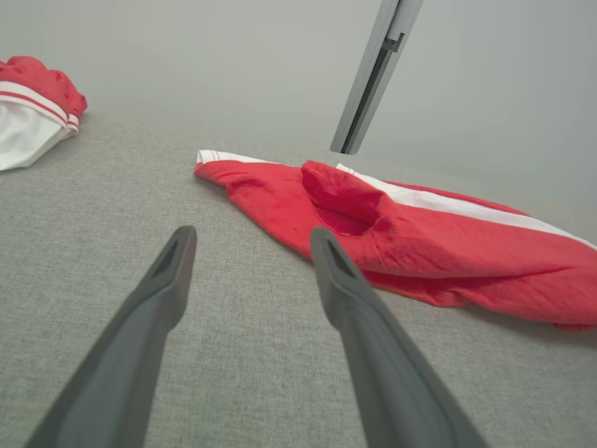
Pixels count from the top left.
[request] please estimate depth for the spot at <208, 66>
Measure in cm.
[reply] 57.7 cm
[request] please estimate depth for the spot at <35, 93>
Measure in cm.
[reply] 22.5 cm
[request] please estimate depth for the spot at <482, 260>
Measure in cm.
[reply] 20.6 cm
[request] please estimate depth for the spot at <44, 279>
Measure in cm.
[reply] 16.1 cm
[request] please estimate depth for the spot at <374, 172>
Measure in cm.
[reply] 38.8 cm
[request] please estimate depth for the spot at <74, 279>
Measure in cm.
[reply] 16.6 cm
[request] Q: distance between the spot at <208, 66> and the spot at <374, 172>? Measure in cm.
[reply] 41.6 cm
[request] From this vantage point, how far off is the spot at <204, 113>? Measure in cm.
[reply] 63.3 cm
